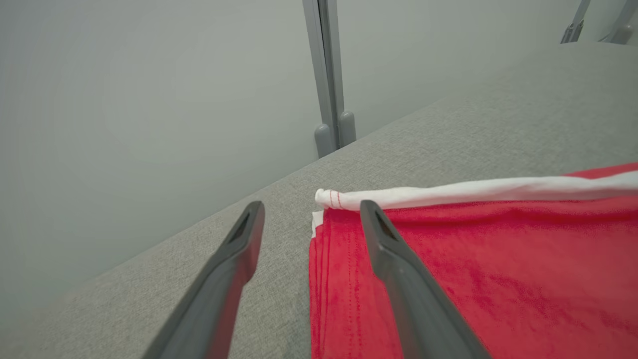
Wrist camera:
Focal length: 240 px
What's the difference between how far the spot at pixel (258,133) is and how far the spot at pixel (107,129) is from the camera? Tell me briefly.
Roughly 5.1 inches farther from the camera.

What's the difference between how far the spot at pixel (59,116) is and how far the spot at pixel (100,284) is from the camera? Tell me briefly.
Roughly 4.5 inches farther from the camera.

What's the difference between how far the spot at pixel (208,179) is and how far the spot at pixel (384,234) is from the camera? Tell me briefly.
Roughly 15.5 inches farther from the camera.

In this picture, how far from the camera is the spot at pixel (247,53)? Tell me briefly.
Close to 15.3 inches.

